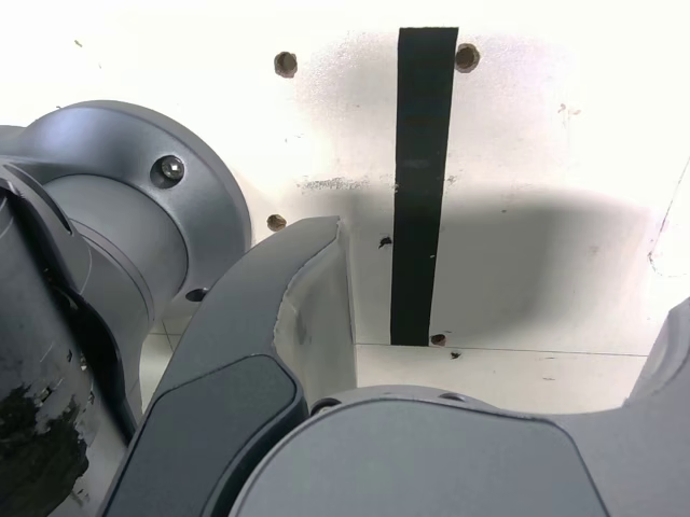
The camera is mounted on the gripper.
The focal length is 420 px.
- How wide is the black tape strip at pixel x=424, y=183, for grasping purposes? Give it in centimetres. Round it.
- 2 centimetres
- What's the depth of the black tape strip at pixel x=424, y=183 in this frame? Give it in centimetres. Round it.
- 17 centimetres
